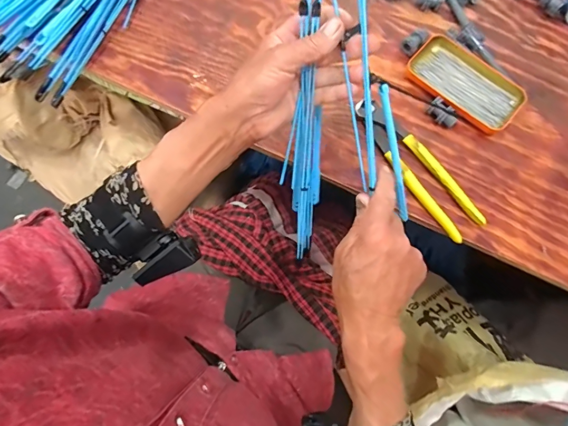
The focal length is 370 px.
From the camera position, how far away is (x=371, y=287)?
0.327 m

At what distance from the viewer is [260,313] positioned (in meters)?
0.668

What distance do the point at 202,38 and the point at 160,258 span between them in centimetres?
31.8

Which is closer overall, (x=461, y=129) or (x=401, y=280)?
(x=401, y=280)

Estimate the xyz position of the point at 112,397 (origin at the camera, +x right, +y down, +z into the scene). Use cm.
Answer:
(-10.9, 11.8, 23.6)

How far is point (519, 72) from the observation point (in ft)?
1.645

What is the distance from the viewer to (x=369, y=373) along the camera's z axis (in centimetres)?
32.3

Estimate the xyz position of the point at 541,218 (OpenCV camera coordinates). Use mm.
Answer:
(311, 6, 449)

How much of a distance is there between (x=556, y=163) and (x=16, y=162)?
1.455m

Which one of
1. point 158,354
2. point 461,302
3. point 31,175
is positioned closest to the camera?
point 158,354

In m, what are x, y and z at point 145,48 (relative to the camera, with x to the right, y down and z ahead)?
(-0.186, -0.222, 0.501)

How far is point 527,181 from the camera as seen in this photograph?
46.0cm

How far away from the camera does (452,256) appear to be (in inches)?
36.89

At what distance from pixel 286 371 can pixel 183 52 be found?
1.583 ft

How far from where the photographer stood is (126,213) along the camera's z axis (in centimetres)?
35.0

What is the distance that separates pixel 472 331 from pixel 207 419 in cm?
68.7

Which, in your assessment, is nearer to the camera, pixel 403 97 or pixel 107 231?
pixel 107 231

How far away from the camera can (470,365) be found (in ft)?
1.927

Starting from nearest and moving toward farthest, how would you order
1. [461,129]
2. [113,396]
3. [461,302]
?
[113,396] < [461,129] < [461,302]

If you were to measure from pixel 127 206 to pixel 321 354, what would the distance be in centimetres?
39.3

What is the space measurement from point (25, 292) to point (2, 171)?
4.370 ft

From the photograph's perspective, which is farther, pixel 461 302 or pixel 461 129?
pixel 461 302

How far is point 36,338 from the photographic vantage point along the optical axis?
0.787 feet
